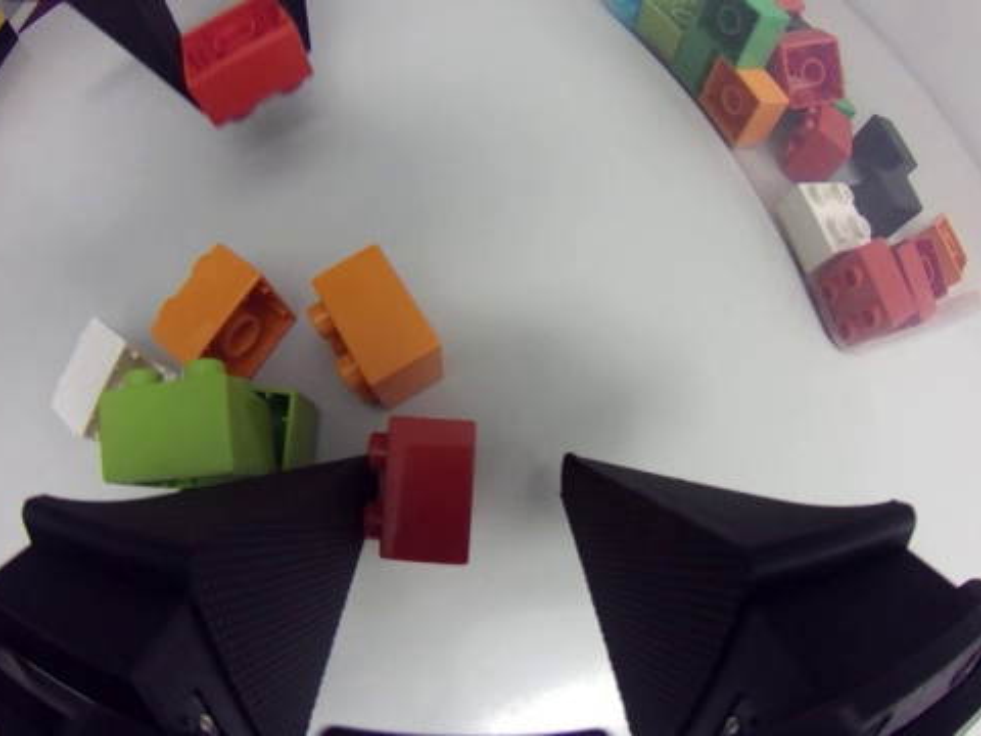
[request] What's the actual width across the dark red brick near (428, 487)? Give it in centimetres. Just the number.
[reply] 2.0
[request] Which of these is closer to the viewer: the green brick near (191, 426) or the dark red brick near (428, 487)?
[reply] green brick
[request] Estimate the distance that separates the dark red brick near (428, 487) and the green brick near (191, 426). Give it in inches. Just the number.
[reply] 2.0
